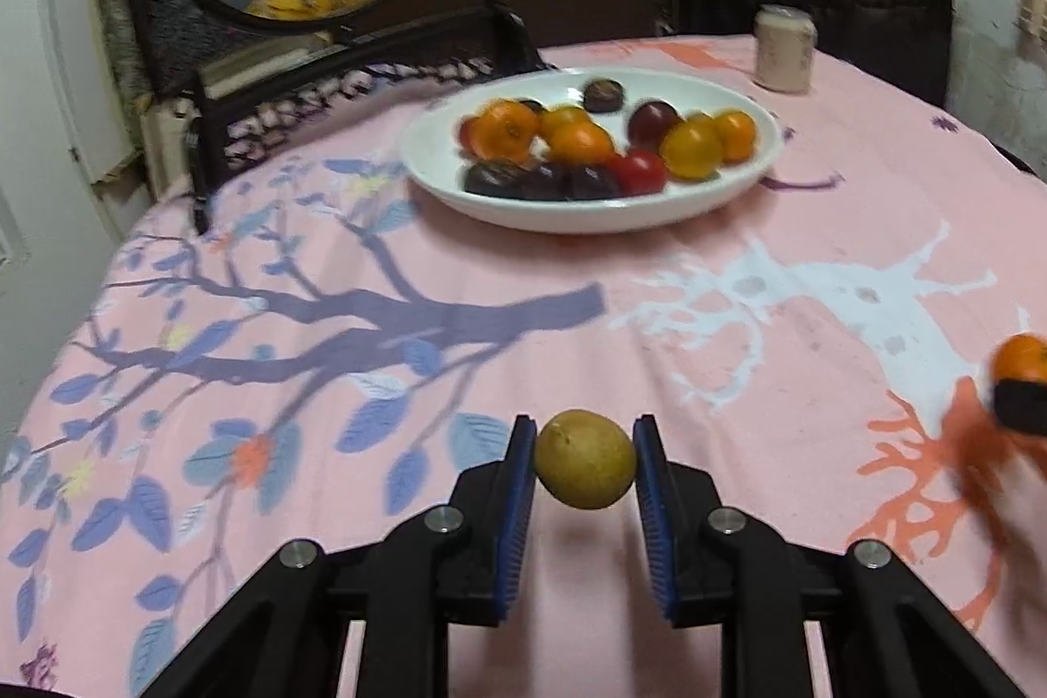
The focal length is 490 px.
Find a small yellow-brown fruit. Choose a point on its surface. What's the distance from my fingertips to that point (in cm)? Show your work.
Where the fingertips would meet: at (581, 430), depth ≈ 13.1 cm
Small yellow-brown fruit: at (584, 457), depth ≈ 10.5 cm
Forward = object depth - fingertip depth = 10.5 - 13.1 = -2.6 cm
Right of the fingertips ≈ 0.1 cm
Down from the fingertips ≈ -0.1 cm
Straight-line distance = √(forward² + right² + down²) = √((-2.6)² + 0.1² + (-0.1)²) = 2.6 cm
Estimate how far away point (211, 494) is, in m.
0.151
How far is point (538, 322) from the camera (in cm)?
21.8
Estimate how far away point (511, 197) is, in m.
0.260
